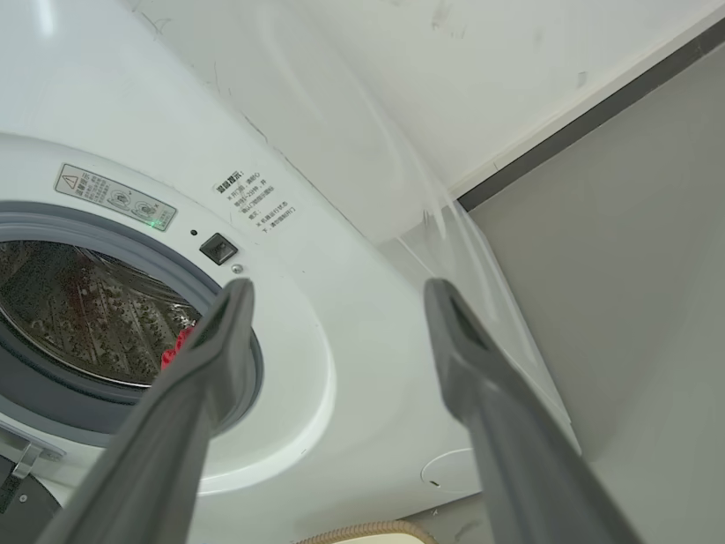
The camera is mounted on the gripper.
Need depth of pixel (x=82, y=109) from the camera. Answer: 24.5 centimetres.
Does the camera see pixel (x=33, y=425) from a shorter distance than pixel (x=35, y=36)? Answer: Nope.
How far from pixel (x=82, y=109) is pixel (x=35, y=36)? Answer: 4.3 centimetres.
